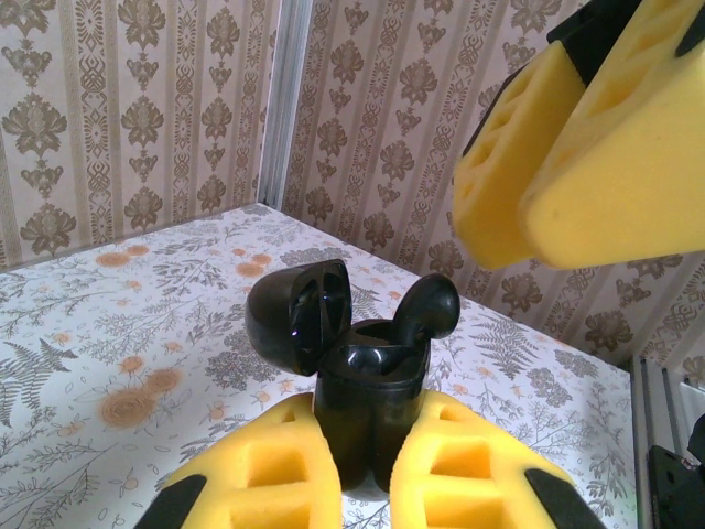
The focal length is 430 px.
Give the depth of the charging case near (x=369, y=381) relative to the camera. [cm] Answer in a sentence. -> Its depth is about 8.6 cm.
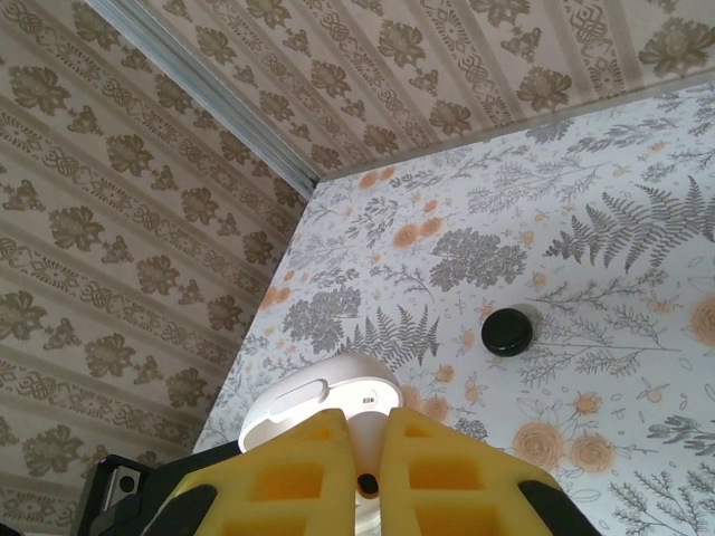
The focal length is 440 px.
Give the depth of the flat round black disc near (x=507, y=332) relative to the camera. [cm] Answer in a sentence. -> Its depth is about 41.6 cm.
